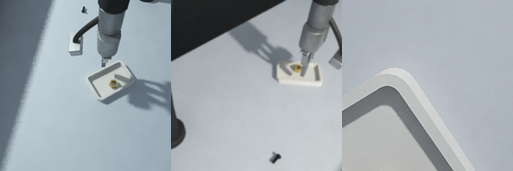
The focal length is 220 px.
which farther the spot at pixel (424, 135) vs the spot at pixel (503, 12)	spot at pixel (424, 135)
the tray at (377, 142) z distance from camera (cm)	16.0
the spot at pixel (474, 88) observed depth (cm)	14.4
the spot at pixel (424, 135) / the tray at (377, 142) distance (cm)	3.4
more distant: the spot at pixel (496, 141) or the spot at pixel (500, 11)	spot at pixel (496, 141)
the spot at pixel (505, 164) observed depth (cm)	15.6
